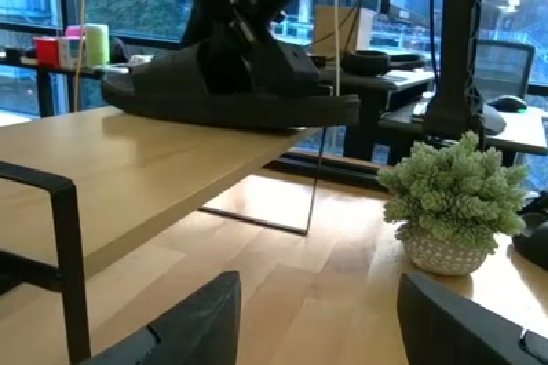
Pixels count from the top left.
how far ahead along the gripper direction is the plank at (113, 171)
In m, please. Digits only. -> 0.17
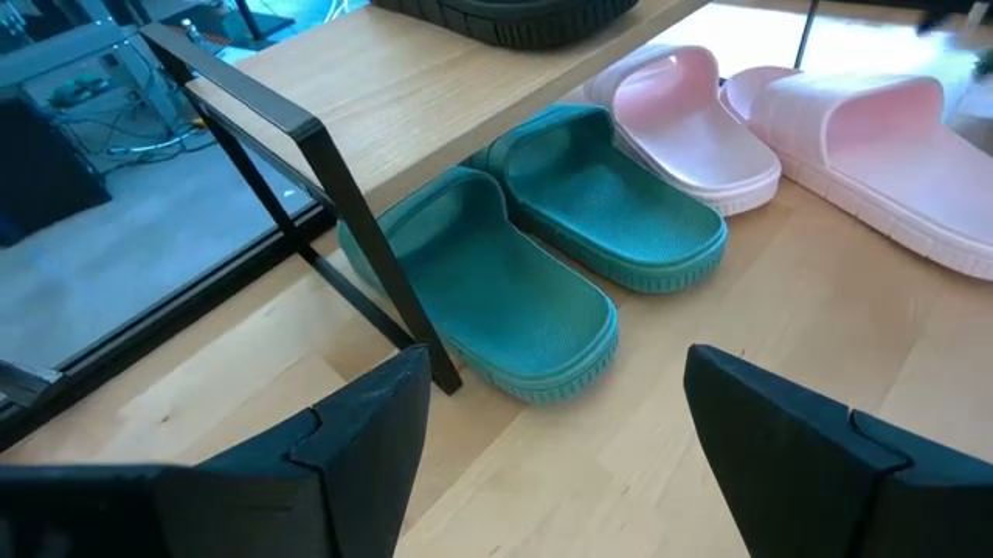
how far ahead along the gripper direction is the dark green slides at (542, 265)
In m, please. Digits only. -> 0.21
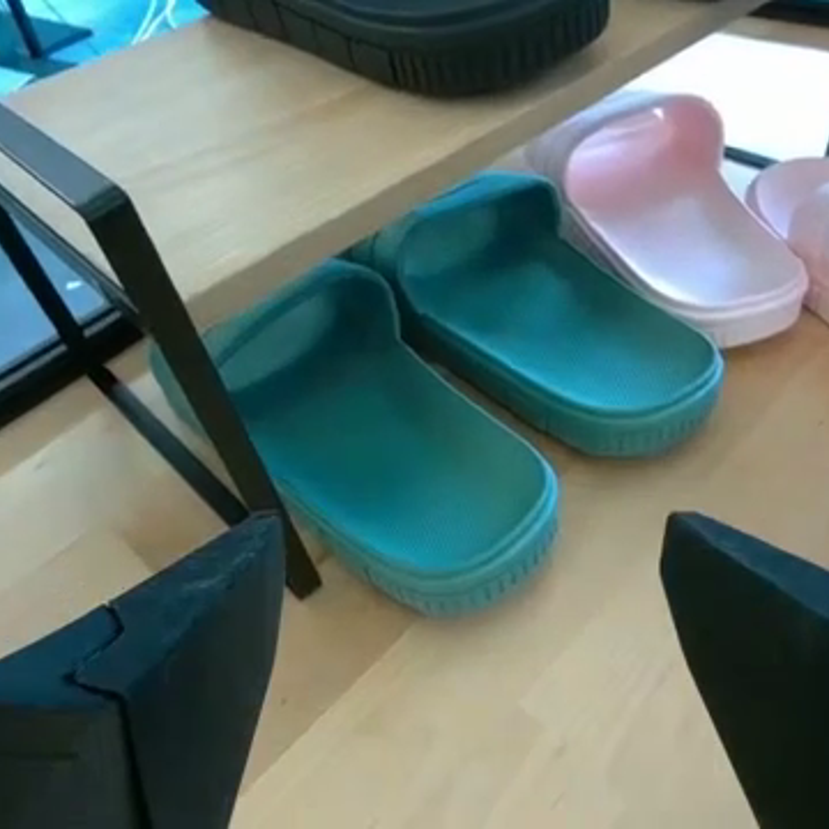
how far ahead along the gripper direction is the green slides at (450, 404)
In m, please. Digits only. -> 0.21
